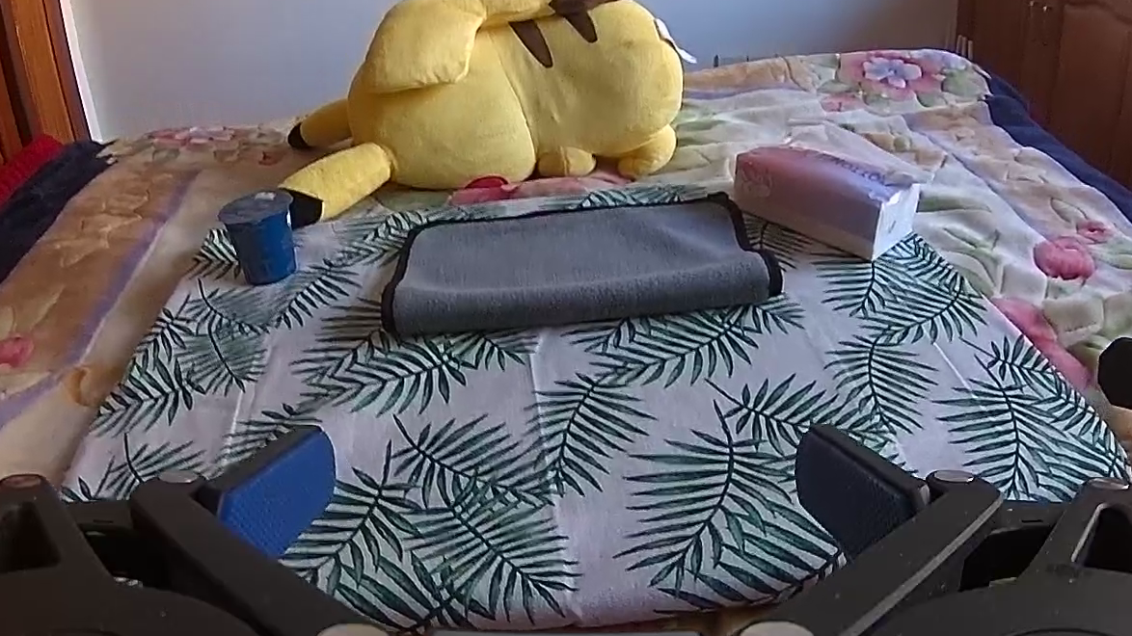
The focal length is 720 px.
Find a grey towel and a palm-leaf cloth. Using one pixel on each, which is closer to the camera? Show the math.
Grey towel: at (573, 268), depth ≈ 55.6 cm
Palm-leaf cloth: at (564, 416), depth ≈ 41.8 cm
Compare the depths: 41.8 < 55.6
Closer: palm-leaf cloth
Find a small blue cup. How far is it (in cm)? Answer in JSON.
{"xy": [262, 234], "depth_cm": 55.6}
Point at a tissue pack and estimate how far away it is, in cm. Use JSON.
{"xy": [829, 200], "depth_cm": 57.2}
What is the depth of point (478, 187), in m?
0.765
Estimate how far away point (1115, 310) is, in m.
0.488
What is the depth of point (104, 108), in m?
1.655
